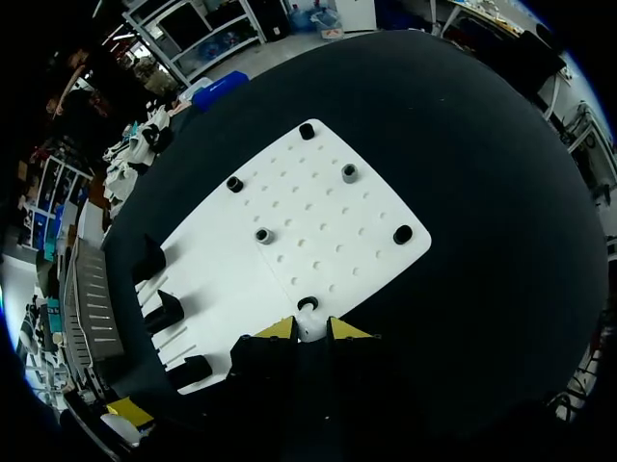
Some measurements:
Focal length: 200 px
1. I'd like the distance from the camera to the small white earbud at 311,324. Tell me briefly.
Roughly 11.2 centimetres.
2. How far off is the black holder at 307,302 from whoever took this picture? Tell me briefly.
Somewhere near 12.4 centimetres.
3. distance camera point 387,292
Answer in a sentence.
The depth is 13.6 centimetres.
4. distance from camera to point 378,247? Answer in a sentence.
I'd say 13.7 centimetres.
